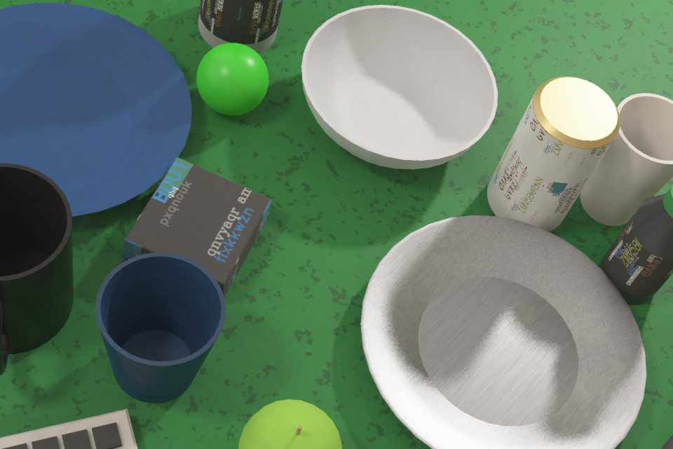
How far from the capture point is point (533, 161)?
2.699 feet

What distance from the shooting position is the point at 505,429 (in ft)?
2.581

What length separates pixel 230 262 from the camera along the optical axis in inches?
31.21

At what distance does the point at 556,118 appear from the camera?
798 mm

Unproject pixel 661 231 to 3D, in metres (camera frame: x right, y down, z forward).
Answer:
(0.232, 0.005, 0.802)

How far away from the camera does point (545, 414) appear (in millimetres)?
801

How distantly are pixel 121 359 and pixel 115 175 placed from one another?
0.193 metres

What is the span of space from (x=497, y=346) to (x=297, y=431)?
0.199 meters

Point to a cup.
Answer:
(629, 166)

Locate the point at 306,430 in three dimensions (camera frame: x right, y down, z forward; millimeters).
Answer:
(-19, 128, 698)

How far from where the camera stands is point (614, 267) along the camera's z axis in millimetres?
854

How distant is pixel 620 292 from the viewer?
0.862m

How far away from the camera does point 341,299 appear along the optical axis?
826mm

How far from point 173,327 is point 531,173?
0.935 ft

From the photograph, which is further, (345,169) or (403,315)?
(345,169)

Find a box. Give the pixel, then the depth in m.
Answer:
[200,221], 0.807 m

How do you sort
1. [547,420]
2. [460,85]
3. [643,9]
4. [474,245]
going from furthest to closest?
[643,9], [460,85], [474,245], [547,420]

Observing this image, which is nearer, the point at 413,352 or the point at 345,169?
the point at 413,352

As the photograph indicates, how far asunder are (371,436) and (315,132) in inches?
10.32
